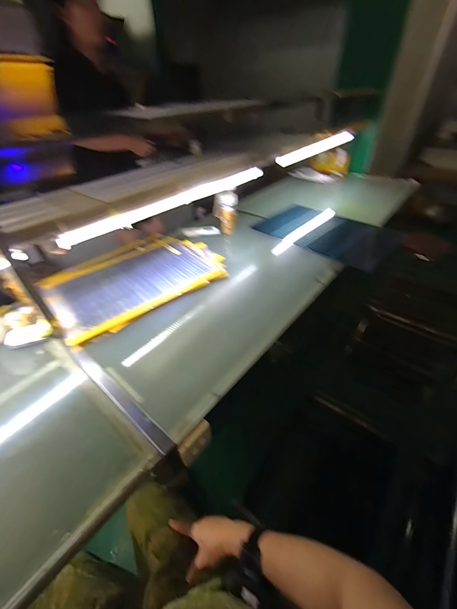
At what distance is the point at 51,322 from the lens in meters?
0.74

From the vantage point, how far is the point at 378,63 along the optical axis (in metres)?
1.44

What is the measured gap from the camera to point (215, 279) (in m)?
0.96

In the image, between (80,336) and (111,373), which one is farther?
(80,336)

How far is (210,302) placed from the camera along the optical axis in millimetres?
1364

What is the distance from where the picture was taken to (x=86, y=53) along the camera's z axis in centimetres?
111.3

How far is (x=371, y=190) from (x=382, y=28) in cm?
81.9

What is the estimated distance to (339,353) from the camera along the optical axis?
147.5 cm

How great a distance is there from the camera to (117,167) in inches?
55.54

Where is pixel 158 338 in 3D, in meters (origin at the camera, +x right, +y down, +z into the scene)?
(-0.296, 0.144, 1.094)

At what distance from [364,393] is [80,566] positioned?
127.3 cm

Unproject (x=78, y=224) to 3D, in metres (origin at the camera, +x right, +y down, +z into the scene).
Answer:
(-0.397, -0.212, 0.686)

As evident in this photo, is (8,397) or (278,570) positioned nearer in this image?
(278,570)

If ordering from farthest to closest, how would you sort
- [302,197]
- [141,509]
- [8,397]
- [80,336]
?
1. [302,197]
2. [80,336]
3. [8,397]
4. [141,509]

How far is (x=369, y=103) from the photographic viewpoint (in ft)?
4.99

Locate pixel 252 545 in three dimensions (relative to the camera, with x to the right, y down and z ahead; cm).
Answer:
(3.7, 37.9, 40.8)

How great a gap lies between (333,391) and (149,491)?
3.759ft

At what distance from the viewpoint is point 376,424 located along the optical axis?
1207 millimetres

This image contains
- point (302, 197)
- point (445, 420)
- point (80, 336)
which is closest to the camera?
point (80, 336)

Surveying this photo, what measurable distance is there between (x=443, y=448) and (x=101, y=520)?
3.539ft

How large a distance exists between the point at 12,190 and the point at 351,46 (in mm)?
2203

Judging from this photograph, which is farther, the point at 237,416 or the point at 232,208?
the point at 232,208

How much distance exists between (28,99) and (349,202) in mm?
2074
